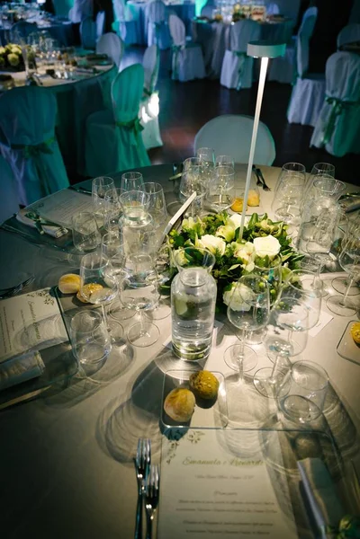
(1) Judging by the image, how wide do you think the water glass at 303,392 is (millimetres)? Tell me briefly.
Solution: The water glass at 303,392 is approximately 77 millimetres in width.
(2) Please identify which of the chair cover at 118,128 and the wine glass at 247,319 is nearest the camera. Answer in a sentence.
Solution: Comparing the chair cover at 118,128 and the wine glass at 247,319, the smaller distance from the camera belongs to the wine glass.
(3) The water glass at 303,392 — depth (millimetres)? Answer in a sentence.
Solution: Relative to the camera, the water glass at 303,392 sits at a depth of 882 millimetres.
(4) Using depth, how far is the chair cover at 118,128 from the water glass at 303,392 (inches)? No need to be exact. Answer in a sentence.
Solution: The actual distance between the chair cover at 118,128 and the water glass at 303,392 is close to 80 inches.
